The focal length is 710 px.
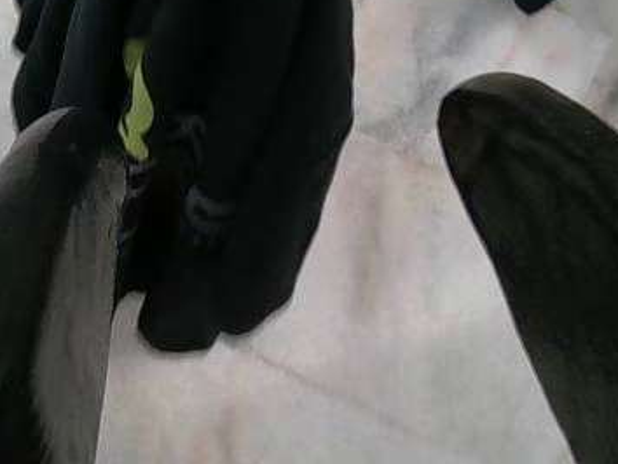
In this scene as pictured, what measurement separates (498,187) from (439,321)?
0.81m

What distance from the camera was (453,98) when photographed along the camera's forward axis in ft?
0.33

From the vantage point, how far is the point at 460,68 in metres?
0.95

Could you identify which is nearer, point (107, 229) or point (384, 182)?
point (107, 229)

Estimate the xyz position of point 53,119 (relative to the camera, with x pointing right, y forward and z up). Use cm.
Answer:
(-3.3, 8.7, 1.4)

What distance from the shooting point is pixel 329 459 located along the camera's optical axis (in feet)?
2.69

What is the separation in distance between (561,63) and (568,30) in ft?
0.17

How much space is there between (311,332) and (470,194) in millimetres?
751

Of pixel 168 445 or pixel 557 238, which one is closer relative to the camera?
pixel 557 238

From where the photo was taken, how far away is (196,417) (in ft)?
2.58

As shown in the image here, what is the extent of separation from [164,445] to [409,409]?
0.29 meters

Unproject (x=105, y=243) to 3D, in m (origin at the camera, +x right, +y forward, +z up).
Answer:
(-0.025, 0.082, -0.001)

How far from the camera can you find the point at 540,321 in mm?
82

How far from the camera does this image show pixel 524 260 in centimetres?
8.3

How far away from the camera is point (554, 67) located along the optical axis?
0.99 meters

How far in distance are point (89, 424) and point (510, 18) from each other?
1.01m

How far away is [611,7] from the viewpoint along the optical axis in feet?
3.38

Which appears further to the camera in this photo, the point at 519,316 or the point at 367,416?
the point at 367,416

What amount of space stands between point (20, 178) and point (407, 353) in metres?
0.82

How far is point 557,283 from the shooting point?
77mm

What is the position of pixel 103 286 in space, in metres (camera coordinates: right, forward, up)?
(-0.024, 0.081, -0.006)
